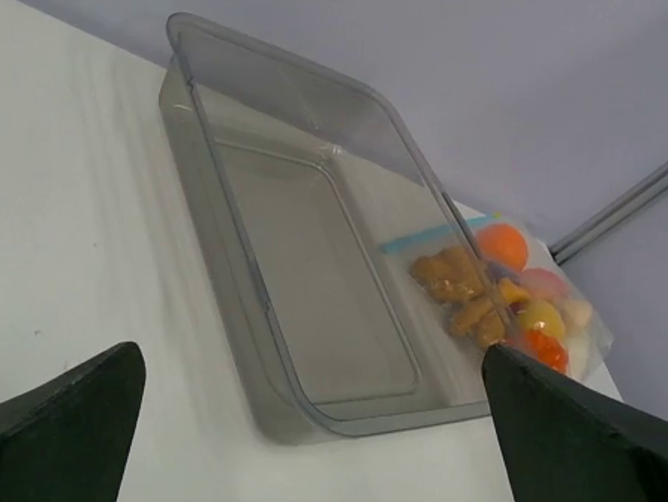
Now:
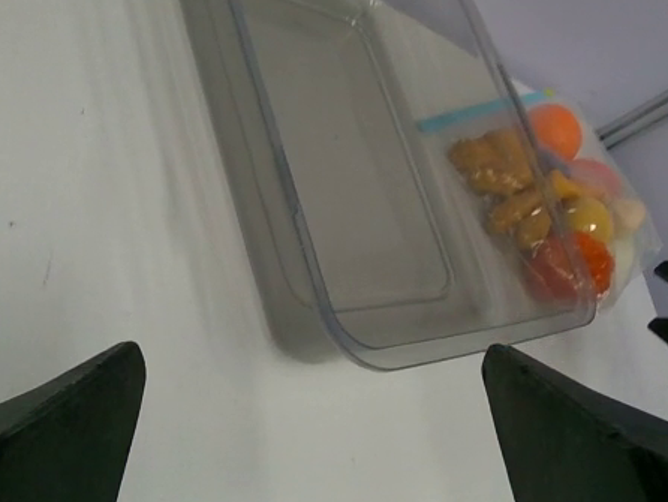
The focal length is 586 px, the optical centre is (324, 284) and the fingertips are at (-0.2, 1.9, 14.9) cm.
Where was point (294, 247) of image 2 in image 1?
[267, 338]
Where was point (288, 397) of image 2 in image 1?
[269, 478]
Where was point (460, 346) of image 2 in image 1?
[429, 418]
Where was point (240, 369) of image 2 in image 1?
[226, 451]
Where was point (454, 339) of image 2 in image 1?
[423, 413]
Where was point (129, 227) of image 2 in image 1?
[131, 333]
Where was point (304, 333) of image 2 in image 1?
[283, 419]
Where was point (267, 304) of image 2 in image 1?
[250, 397]
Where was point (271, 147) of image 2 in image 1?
[247, 262]
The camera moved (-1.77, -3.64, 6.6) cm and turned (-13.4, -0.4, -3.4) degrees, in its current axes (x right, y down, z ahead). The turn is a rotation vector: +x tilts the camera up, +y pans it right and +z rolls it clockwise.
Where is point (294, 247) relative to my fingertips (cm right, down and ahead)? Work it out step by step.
In image 1: (267, 338)
Lens distortion: small
With the camera's turn undone = (267, 338) rotated by (13.4, 0.4, 3.4) degrees = (272, 197)
Disparity in y = 197 - 247 = -50 px
Pixels from centre = 197 - 284 = -87 px
Depth = (focal length × move down - pixels from centre × move ahead) / disparity = (586 × (-3.64) - (-87) × 6.6) / (-50) = (-2133.04 - (-574.2)) / (-50) = -1558.84 / (-50) = 31.2 cm
Right of the camera = (x - centre x) × depth / focal length = (294 - 324) × 31.2 / 586 = -1.6 cm
Down from the camera = (y - centre y) × depth / focal length = (247 - 284) × 31.2 / 586 = -2.0 cm
Offset = (right, down, depth) - fingertips = (-1.6, -2.0, 31.2) - (-0.2, 1.9, 14.9) = (-1.4, -3.9, 16.3) cm
Between the fingers? no
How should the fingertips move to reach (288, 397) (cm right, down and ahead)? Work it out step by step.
In image 1: (269, 478)
Lens distortion: small
With the camera's turn undone = (269, 478) rotated by (13.4, 0.4, 3.4) degrees = (269, 331)
Disparity in y = 331 - 397 = -66 px
Pixels from centre = 331 - 284 = 47 px
Depth = (focal length × move down - pixels from centre × move ahead) / disparity = (586 × (-3.64) - 47 × 6.6) / (-66) = (-2133.04 - 310.2) / (-66) = -2443.24 / (-66) = 37.0 cm
Right of the camera = (x - centre x) × depth / focal length = (288 - 324) × 37.0 / 586 = -2.3 cm
Down from the camera = (y - centre y) × depth / focal length = (397 - 284) × 37.0 / 586 = 7.1 cm
Offset = (right, down, depth) - fingertips = (-2.3, 7.1, 37.0) - (-0.2, 1.9, 14.9) = (-2.1, 5.2, 22.1) cm
Between the fingers? no
